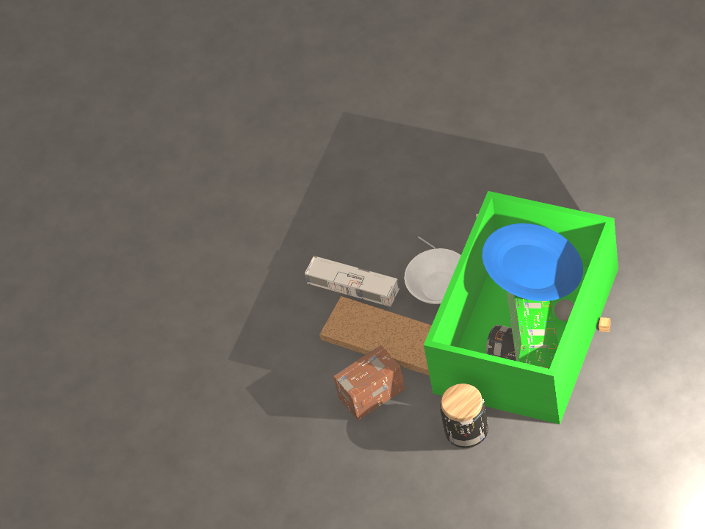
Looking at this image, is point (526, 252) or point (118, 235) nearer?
point (526, 252)

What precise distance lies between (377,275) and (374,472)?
43.9 cm

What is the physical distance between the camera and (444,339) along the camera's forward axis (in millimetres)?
4945

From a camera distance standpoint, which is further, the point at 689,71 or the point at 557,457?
the point at 689,71

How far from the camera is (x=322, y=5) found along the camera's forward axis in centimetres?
563.1

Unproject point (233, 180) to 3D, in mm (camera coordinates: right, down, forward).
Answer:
(-249, -177, 5376)

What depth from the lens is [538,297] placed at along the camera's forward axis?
4.913m

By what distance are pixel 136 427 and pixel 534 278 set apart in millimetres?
836

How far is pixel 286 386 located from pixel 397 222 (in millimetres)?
443

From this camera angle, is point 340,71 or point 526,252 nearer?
point 526,252

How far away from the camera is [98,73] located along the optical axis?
5600mm

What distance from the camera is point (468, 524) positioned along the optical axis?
4.817 m

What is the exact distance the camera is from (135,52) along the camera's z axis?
5622 millimetres

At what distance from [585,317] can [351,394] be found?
18.71 inches

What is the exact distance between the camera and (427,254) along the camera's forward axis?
16.908 ft

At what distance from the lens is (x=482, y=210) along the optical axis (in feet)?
16.503

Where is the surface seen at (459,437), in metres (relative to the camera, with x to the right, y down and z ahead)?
(0.204, 0.330, 4.881)
